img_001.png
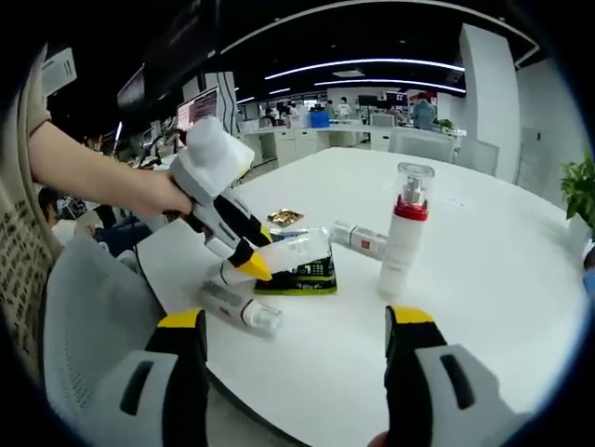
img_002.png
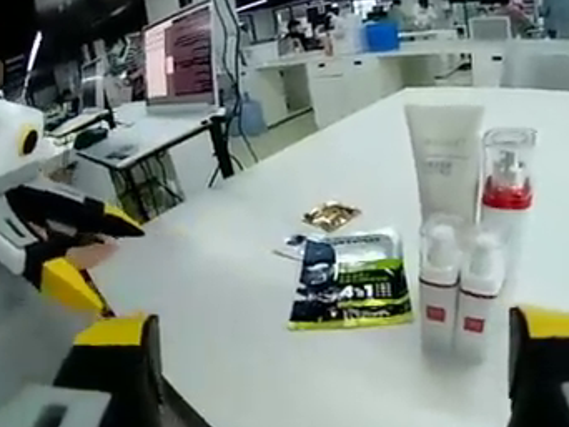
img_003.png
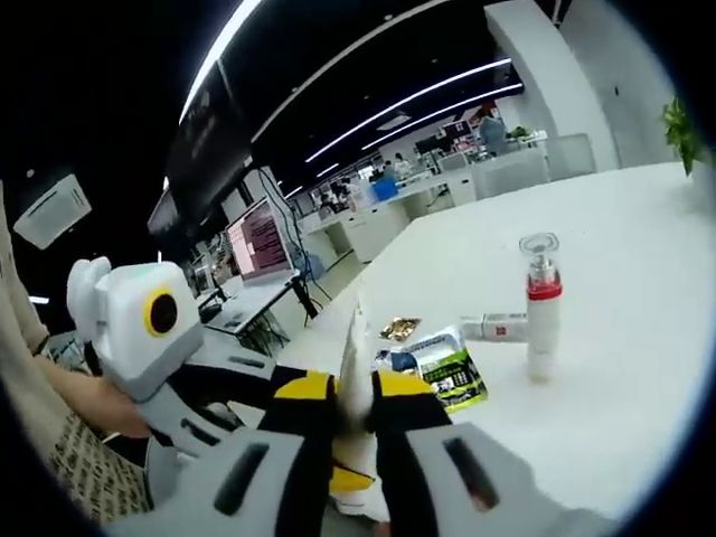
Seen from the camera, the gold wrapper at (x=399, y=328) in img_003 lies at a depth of 0.44 metres.
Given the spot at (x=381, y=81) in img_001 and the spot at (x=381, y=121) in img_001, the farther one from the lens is the spot at (x=381, y=81) in img_001.
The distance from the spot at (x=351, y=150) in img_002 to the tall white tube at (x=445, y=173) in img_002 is 0.49 metres.
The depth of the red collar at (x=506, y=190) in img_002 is 0.20 metres.
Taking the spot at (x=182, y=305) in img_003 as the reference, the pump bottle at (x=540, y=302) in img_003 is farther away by 0.05 metres.
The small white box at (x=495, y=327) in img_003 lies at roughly 0.28 metres from the camera.
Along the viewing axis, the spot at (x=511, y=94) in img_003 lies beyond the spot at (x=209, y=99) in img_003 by 3.08 metres.
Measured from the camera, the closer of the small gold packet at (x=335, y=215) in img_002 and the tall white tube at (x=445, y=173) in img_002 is the tall white tube.
